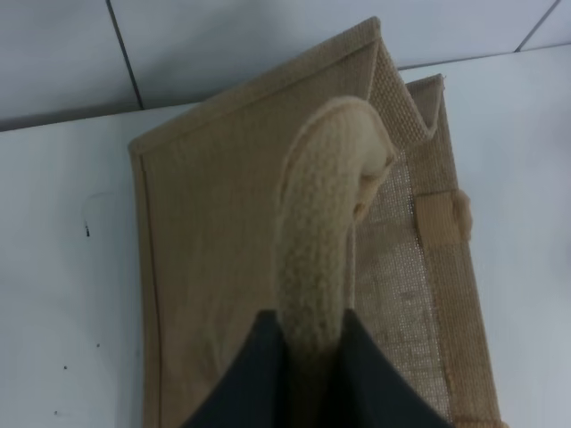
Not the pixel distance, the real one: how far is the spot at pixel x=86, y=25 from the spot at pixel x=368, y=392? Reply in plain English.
Measured in 3D, the distance from the spot at pixel x=86, y=25 to the spot at pixel x=368, y=392 is 0.384 meters.
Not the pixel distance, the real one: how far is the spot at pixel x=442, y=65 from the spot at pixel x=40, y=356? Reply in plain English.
Measured in 3D, the distance from the spot at pixel x=442, y=65 to the spot at pixel x=40, y=356 is 0.473 meters.
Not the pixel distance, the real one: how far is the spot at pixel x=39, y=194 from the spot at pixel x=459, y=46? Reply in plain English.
Measured in 3D, the distance from the spot at pixel x=39, y=194 to the spot at pixel x=459, y=46 is 0.425 meters.
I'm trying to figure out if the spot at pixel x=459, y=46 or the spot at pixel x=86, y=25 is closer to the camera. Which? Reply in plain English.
Of the spot at pixel x=459, y=46 and the spot at pixel x=86, y=25, the shallower in depth is the spot at pixel x=86, y=25.
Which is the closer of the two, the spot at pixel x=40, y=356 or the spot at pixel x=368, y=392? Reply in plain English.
In the depth comparison of the spot at pixel x=40, y=356 and the spot at pixel x=368, y=392, the closer one is the spot at pixel x=368, y=392.
